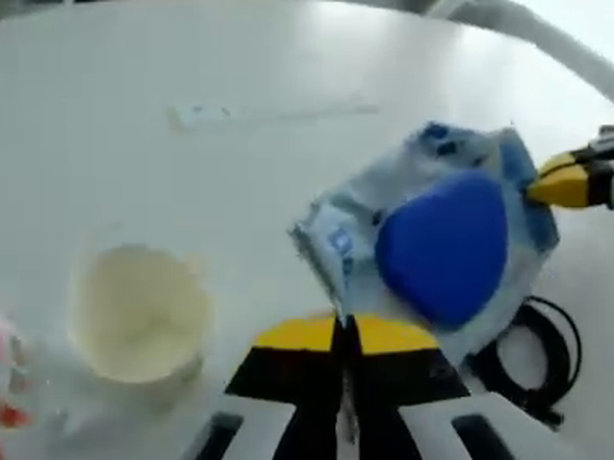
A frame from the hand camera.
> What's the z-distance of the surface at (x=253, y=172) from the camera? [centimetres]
I'd say 32.8 centimetres.
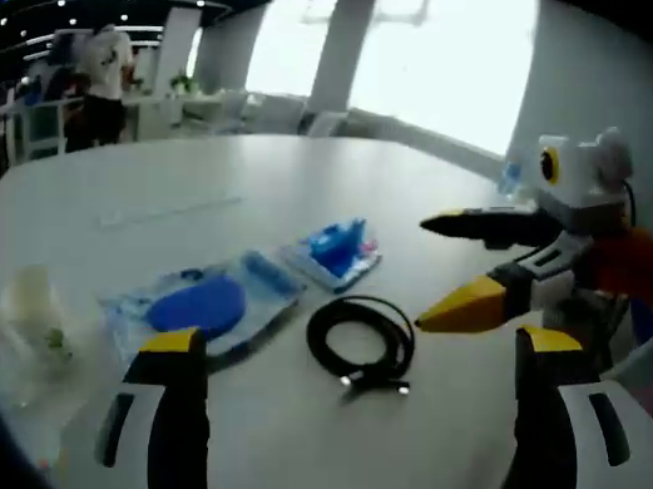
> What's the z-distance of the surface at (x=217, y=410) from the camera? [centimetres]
I'd say 17.1 centimetres.
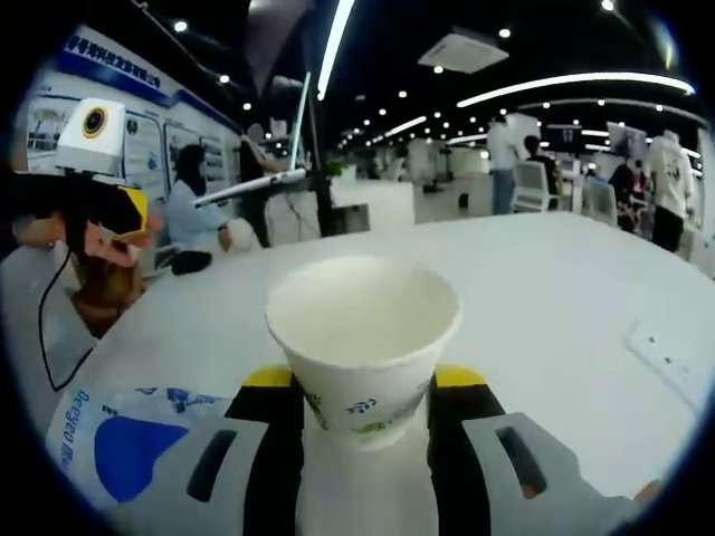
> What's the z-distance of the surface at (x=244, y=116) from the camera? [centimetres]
I'd say 369.2 centimetres.
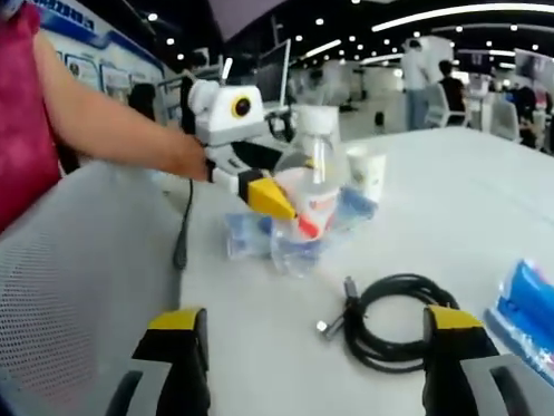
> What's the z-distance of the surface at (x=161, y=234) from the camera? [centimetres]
I'd say 33.2 centimetres.
